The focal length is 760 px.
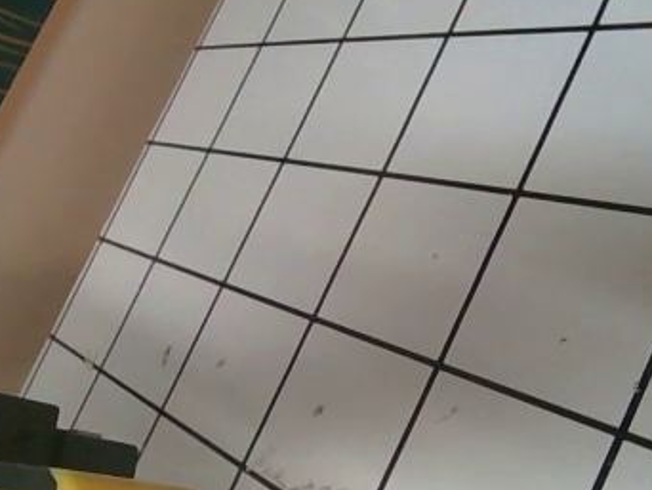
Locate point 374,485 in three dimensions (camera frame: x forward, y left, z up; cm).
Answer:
(38.0, -2.5, -12.4)

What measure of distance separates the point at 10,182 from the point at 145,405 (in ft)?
0.957

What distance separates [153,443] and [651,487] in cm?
32.7

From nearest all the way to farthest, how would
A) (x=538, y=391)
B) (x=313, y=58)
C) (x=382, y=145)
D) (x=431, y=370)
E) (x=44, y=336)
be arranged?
(x=538, y=391), (x=431, y=370), (x=382, y=145), (x=313, y=58), (x=44, y=336)

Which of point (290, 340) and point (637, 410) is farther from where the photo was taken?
point (290, 340)

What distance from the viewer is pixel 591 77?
0.410 metres

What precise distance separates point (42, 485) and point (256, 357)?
1.138 ft

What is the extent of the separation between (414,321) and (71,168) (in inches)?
17.73

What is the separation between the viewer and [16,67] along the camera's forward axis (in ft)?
2.256

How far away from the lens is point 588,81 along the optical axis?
1.348 ft

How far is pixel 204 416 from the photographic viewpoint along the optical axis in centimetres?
48.6

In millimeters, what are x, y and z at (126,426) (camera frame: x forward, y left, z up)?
(535, 146, -133)

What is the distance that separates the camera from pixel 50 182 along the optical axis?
2.359ft

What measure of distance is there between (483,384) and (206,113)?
38.5 centimetres

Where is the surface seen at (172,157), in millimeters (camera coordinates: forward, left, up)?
(661, 135, 76)

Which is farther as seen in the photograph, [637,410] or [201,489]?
[201,489]

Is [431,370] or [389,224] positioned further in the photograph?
[389,224]

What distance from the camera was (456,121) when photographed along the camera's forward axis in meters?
0.458

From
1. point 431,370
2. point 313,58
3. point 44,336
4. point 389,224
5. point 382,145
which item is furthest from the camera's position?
point 44,336

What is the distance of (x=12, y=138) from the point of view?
69.2 centimetres

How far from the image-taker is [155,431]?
0.511 m

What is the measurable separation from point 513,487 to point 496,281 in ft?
0.347

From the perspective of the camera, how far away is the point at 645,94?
0.384 m
